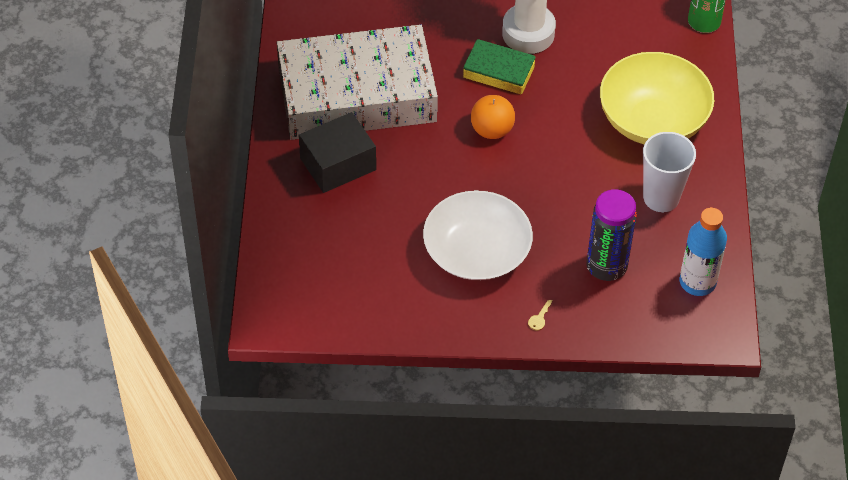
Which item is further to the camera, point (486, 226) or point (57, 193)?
point (57, 193)

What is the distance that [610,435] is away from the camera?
259.8cm

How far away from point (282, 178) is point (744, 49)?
134.3cm

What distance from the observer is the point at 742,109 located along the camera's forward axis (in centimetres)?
388.2

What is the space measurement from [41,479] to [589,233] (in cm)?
109.1

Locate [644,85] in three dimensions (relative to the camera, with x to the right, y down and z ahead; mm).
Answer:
(341, -239, 3073)

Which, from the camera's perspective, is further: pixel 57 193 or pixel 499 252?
pixel 57 193

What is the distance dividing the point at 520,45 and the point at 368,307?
53.3 centimetres

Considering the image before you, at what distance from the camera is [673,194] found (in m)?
2.905

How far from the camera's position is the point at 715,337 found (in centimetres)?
281.8

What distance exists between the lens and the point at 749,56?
3962 mm

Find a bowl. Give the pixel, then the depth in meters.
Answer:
(656, 96), 3.070 meters

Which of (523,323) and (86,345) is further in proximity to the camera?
(86,345)

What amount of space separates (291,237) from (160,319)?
73.9 cm

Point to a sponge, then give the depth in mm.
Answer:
[499,66], 3074 mm

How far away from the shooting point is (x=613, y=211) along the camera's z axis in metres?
2.760

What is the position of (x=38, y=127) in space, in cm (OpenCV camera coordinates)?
(-74.4, -21.7, 383.5)

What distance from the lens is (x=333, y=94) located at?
2991 mm

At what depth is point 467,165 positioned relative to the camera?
2.993 meters
